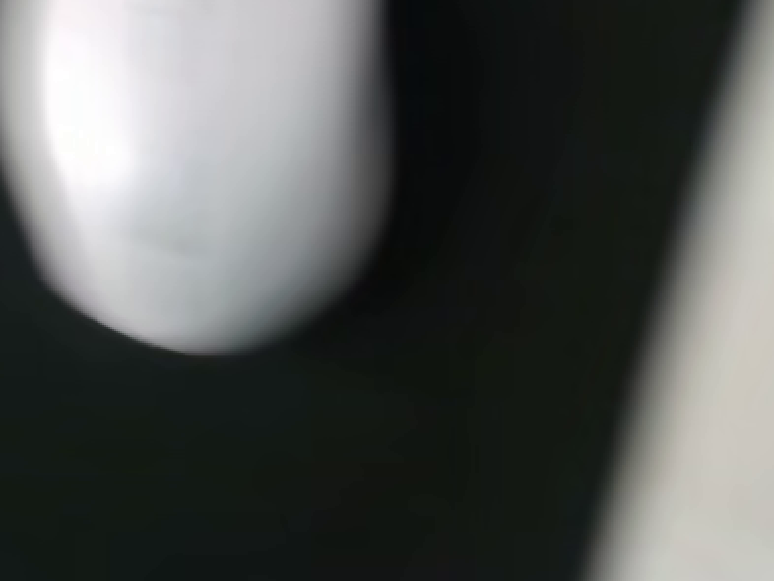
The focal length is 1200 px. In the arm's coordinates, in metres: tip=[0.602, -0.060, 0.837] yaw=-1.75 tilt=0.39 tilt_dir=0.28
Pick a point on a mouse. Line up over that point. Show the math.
Mouse: pixel (190, 64)
Where the gripper would land: (416, 244)
Gap right in the picture: about -0.040 m
Gap up in the picture: about 0.036 m
Picture right, in the arm's axes = (cos(yaw), sin(yaw)) = (cos(-1.75), sin(-1.75)) = (-0.178, -0.984)
Picture up, in the arm's axes = (-sin(yaw), cos(yaw)) = (0.984, -0.178)
Move = gap right * picture right + gap up * picture up = -0.040 * (-0.178, -0.984) + 0.036 * (0.984, -0.178) = (0.043, 0.033) m
New position = tip + move = (0.602, -0.060) + (0.043, 0.033) = (0.645, -0.027) m
Length of the move = sqrt(0.043^2 + 0.033^2) = 0.054 m
Lined up before the move (within 0.02 m)? 0.054 >= 0.02, so no
